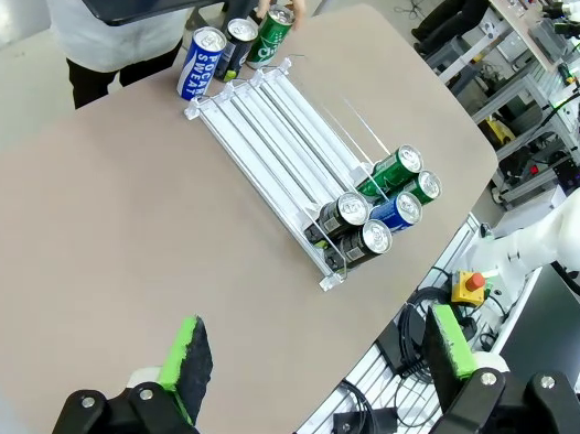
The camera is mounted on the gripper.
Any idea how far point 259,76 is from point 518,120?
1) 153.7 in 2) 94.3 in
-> 2
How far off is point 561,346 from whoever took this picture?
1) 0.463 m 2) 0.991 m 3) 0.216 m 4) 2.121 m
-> 2
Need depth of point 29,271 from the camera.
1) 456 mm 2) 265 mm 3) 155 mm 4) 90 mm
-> 1
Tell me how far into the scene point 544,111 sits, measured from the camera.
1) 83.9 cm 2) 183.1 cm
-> 2
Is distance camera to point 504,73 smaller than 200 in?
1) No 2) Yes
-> 2
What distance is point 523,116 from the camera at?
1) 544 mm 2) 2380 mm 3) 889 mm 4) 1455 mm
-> 2
